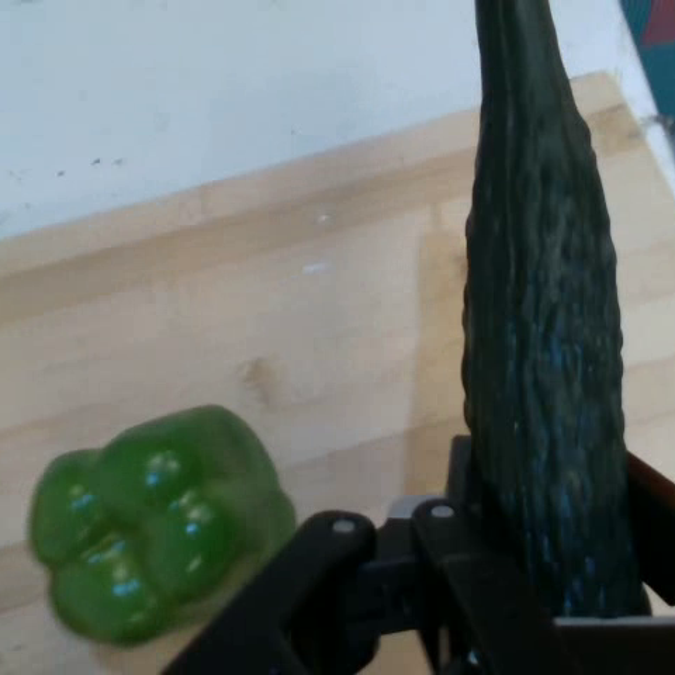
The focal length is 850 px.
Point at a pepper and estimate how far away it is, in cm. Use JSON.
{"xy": [156, 523], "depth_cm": 24.4}
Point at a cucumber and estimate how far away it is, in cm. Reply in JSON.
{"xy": [543, 325], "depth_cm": 14.9}
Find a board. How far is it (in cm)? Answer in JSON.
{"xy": [214, 325], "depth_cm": 35.7}
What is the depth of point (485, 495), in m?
0.155
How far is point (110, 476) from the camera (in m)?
0.245
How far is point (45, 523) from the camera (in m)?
0.247
